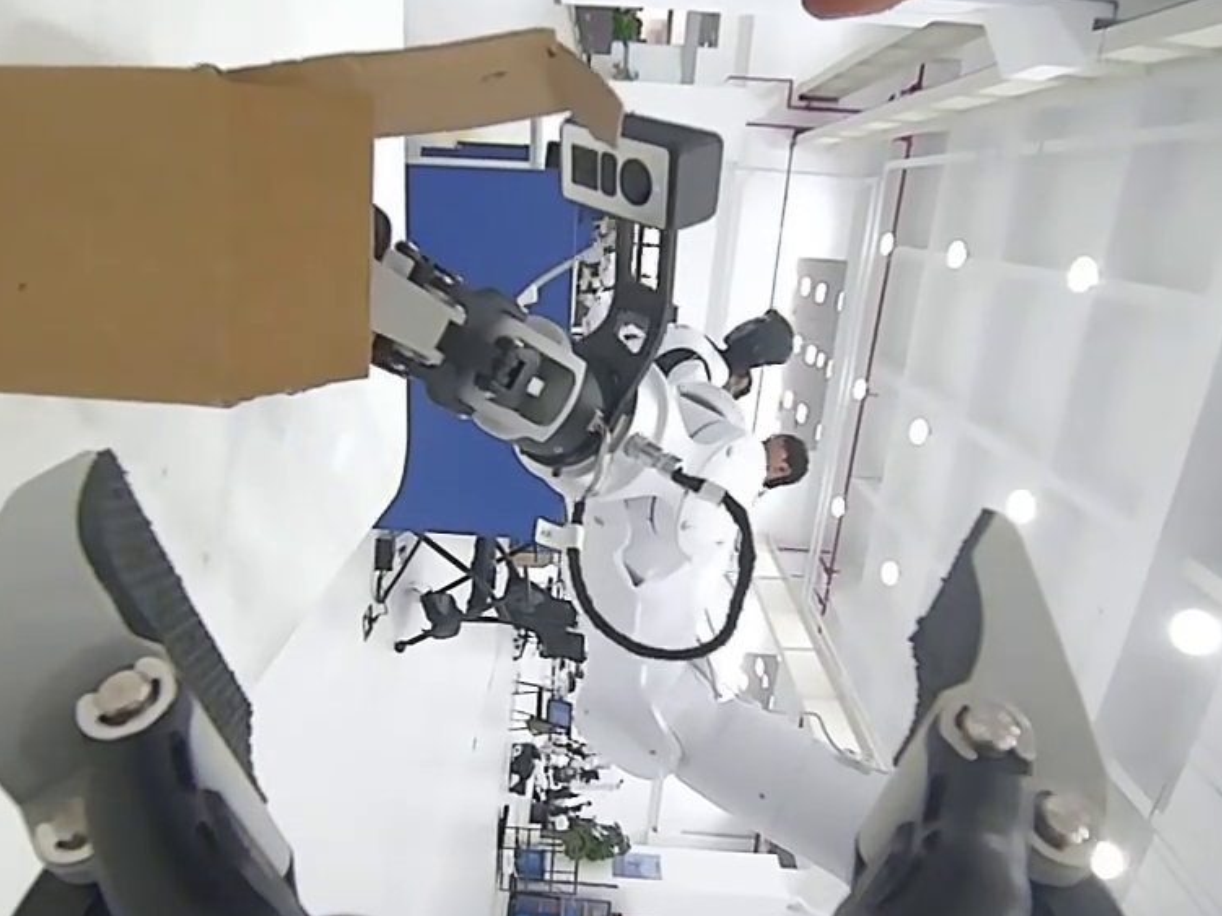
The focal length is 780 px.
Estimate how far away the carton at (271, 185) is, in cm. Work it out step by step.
True span ~ 8.4 cm
Edge pixels: (264, 65), (283, 391)
Span in the image = sqrt((283 - 264)**2 + (391 - 65)**2) = 327 px
Depth = focal length * true span / span in the image = 780 * 8.4 / 327 = 20.0 cm
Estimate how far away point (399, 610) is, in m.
3.518
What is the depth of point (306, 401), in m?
0.466
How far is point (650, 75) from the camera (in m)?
6.740
